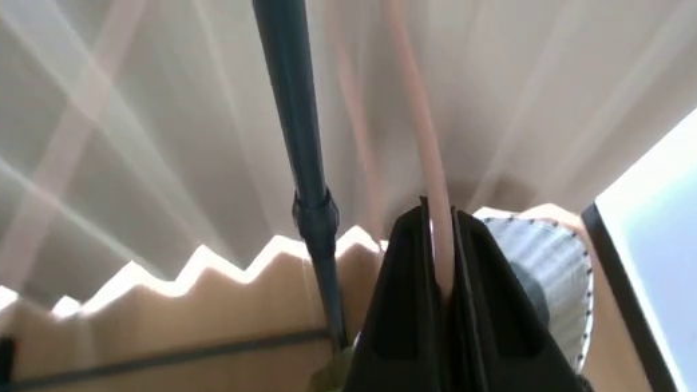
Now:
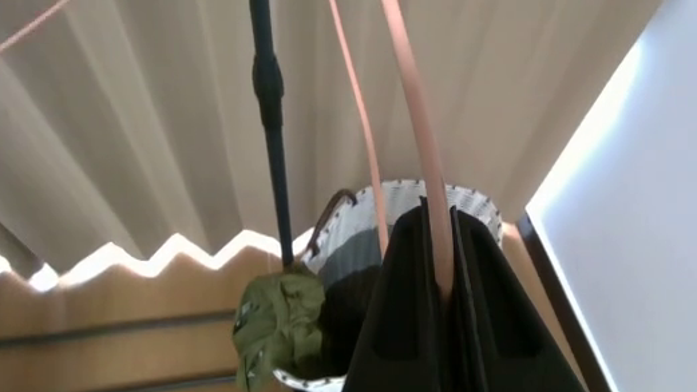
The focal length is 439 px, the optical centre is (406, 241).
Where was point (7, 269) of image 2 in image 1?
[20, 298]
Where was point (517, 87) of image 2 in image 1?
[613, 83]
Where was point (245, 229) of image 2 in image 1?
[276, 235]
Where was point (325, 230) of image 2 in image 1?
hidden
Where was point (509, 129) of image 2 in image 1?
[591, 126]
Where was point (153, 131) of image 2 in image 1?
[166, 161]
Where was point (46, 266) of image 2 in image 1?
[65, 298]
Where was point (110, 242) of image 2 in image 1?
[129, 263]
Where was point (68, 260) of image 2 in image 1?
[88, 289]
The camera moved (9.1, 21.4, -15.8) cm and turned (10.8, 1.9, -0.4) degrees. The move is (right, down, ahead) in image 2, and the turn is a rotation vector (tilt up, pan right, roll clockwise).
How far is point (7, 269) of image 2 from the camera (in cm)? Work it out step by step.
In image 1: (20, 298)
Lens distortion: too large to triangulate
Estimated depth ≈ 99.3 cm
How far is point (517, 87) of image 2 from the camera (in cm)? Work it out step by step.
In image 1: (613, 83)
Lens distortion: small
Corrected for the turn = (613, 83) rotated by (-10.8, -1.9, 0.4) degrees = (587, 174)
Disparity in y = 174 - 87 = 87 px
Pixels from centre = 174 - 241 = -67 px
Depth = (focal length · move down - pixels from centre · move ahead) / disparity = (439 · 21.4 - (-67) · (-15.8)) / 87 = (9394.6 - 1058.6) / 87 = 8336 / 87 = 95.8 cm
